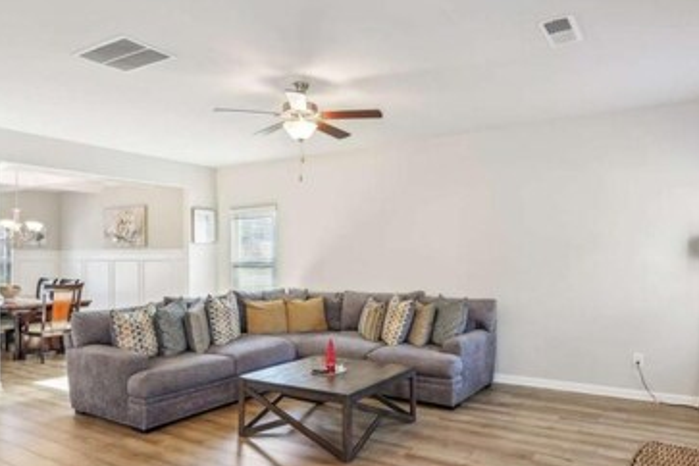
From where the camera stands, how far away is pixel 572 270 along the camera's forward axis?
195 inches

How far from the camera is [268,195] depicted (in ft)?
23.7

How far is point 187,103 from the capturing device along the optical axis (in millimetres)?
4485

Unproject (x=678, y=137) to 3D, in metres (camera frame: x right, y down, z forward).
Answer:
(2.86, -0.82, 4.50)

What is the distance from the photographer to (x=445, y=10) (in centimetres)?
280

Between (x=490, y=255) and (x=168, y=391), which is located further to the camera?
(x=490, y=255)

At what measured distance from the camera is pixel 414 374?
415 cm

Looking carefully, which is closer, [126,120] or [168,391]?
[168,391]

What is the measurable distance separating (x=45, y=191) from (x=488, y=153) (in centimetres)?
852

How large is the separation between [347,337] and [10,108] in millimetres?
3703

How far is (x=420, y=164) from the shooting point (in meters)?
5.88

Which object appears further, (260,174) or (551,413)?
(260,174)

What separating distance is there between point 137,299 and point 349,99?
249 inches

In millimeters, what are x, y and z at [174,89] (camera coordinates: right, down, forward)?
(-1346, -1100, 4130)

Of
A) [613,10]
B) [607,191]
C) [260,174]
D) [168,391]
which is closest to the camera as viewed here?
[613,10]

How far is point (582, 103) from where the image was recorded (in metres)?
4.51

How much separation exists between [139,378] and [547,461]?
9.77ft

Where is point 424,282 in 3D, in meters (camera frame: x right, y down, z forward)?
(0.85, 0.56, 5.83)

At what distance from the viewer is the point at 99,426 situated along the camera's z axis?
162 inches

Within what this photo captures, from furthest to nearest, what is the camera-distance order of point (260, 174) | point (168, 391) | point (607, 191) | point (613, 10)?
point (260, 174) → point (607, 191) → point (168, 391) → point (613, 10)

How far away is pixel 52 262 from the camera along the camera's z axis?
396 inches

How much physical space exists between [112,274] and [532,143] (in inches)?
290

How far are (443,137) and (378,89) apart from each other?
1.81m
